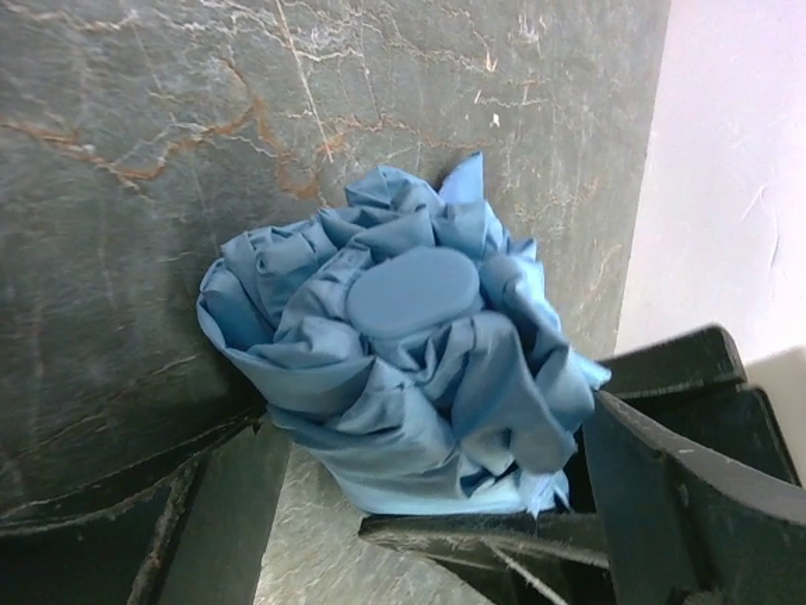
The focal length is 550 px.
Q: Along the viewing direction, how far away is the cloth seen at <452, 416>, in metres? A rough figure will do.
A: Somewhere near 0.11 metres.
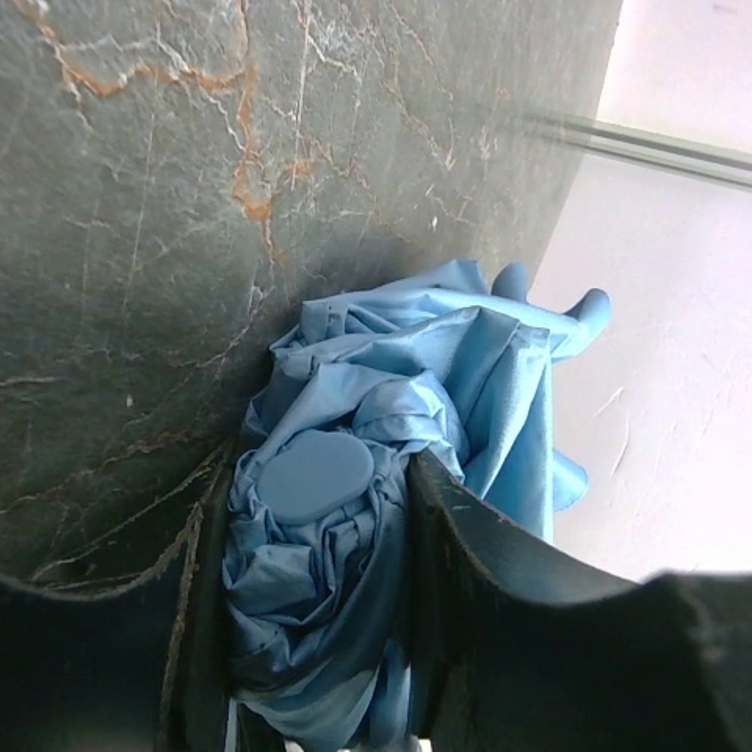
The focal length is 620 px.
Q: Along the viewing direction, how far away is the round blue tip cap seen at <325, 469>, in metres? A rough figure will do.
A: Somewhere near 0.12 metres.
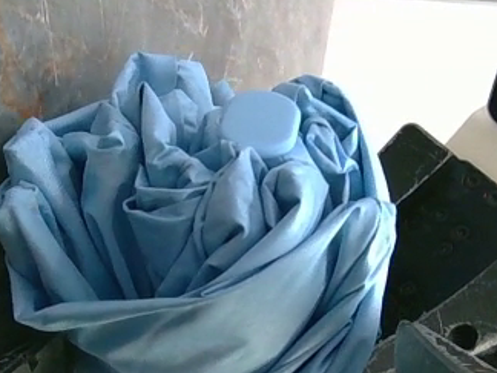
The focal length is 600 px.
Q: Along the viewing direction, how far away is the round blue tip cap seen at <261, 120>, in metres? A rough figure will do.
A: Somewhere near 0.12 metres.
